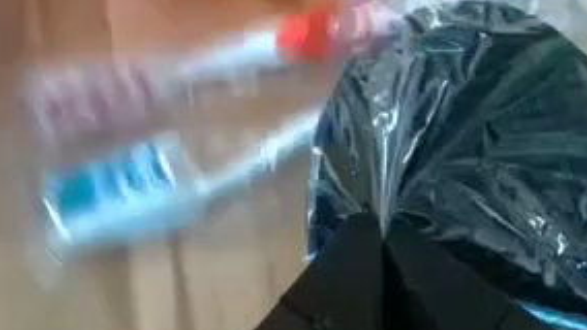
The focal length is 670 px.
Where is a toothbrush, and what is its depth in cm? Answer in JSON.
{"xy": [133, 196], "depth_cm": 14.9}
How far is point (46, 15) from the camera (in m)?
0.162
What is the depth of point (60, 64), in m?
0.158
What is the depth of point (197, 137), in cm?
15.9
